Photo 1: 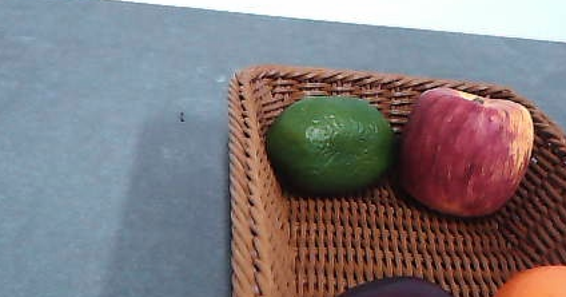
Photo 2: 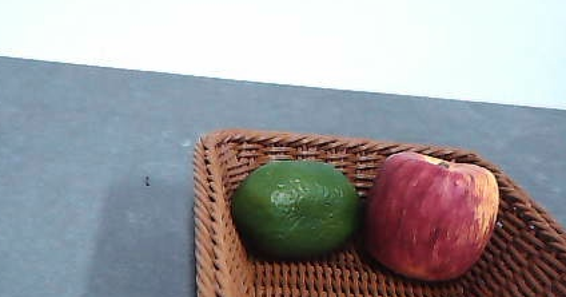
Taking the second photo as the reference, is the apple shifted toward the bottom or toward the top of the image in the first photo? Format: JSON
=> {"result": "toward the top"}
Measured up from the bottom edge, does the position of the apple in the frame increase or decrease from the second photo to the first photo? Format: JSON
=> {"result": "increase"}
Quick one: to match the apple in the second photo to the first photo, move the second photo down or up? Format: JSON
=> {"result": "up"}
